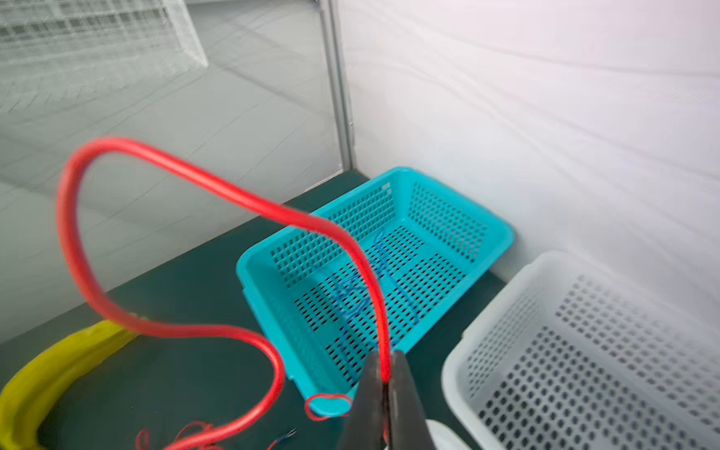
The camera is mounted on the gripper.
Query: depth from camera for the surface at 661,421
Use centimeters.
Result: Approximately 31 cm
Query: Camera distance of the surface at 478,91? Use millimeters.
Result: Approximately 370 mm
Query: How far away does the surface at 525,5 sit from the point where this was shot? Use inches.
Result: Approximately 11 in
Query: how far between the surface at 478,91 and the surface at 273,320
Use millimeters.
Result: Approximately 393 mm
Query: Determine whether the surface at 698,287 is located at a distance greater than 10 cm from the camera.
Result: Yes
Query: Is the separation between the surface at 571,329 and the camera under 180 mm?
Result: No
